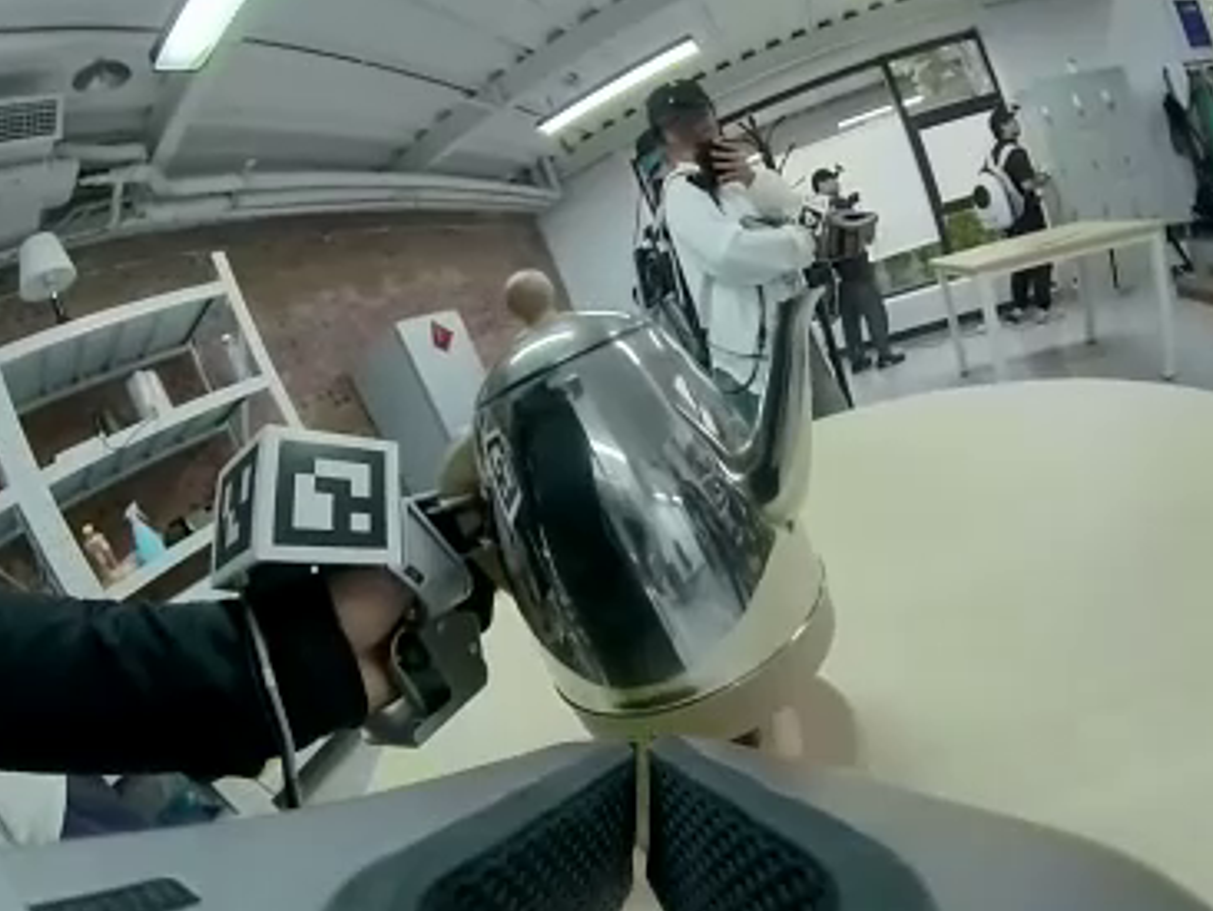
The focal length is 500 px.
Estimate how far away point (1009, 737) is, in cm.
22.8
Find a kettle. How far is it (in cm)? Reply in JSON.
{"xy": [664, 574], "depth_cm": 19.5}
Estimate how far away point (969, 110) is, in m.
3.417
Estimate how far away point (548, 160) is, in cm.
446.0
